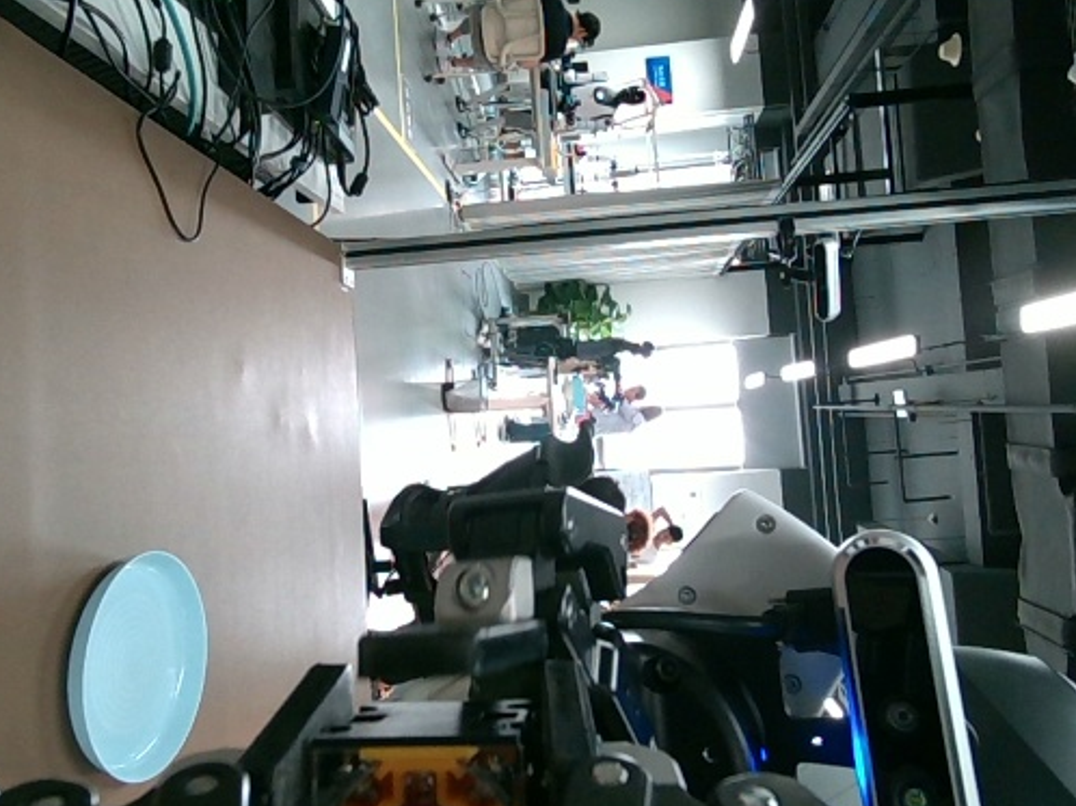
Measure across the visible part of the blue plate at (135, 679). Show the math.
Real size ≈ 18.3 cm
Edges: (126, 781), (148, 553)
Size in the image = √((148 − 126)² + (781 − 553)²) = 229 px
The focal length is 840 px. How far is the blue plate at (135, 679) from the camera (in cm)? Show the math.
Distance = focal length × real size ÷ size in the image = 840 × 18.3 ÷ 229 = 67.1 cm
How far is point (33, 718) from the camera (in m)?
0.587
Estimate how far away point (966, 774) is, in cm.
18.9
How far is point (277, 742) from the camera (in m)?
0.129
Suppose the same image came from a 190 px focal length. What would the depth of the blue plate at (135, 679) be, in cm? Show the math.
Distance = focal length × real size ÷ size in the image = 190 × 18.3 ÷ 229 = 15.2 cm
